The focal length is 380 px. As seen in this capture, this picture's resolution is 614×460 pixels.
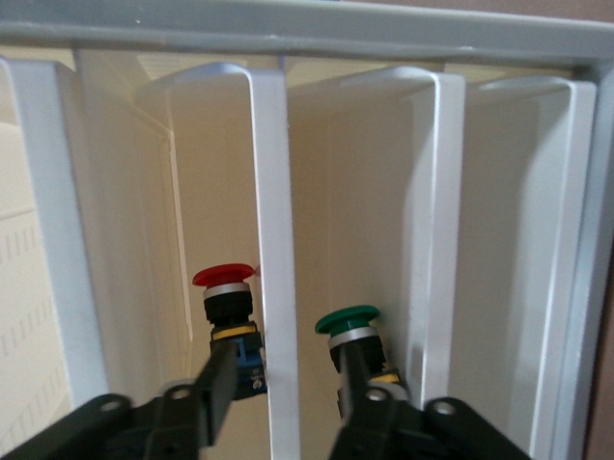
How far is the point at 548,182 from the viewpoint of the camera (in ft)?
0.566

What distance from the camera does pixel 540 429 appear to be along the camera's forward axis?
0.614 feet

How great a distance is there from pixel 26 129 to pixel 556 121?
0.201m

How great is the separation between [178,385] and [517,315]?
0.171 m

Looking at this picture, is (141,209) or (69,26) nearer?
(69,26)

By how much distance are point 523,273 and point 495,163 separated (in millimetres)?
60

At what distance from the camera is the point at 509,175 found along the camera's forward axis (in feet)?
0.637

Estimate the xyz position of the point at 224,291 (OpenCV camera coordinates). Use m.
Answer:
(-0.044, 0.033, 0.199)

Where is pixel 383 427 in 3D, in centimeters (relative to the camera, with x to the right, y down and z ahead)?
(2.0, 5.2, 9.7)

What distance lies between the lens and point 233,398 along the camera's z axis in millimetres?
172

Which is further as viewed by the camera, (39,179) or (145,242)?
(145,242)

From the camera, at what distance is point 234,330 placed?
19.1 cm

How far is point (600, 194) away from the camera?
161 millimetres

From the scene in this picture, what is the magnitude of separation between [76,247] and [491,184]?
0.198 metres

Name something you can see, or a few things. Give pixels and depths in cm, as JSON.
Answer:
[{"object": "red-capped button", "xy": [227, 297], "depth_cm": 19.8}, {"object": "green-capped button", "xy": [351, 337], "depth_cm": 19.9}]

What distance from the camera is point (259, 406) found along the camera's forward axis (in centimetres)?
22.2

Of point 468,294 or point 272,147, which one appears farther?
point 468,294

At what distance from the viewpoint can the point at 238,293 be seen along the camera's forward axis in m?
0.200
